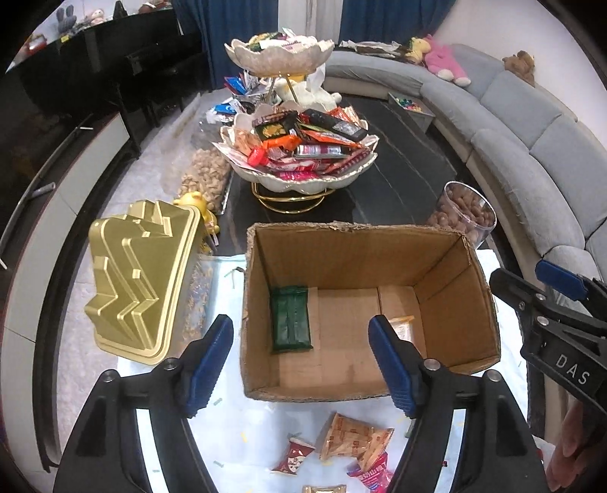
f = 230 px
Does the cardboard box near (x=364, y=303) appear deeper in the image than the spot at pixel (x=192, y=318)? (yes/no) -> yes
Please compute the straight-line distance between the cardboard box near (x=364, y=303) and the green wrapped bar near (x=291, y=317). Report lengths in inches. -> 4.1 inches
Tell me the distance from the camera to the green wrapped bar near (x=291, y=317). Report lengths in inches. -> 11.6 inches
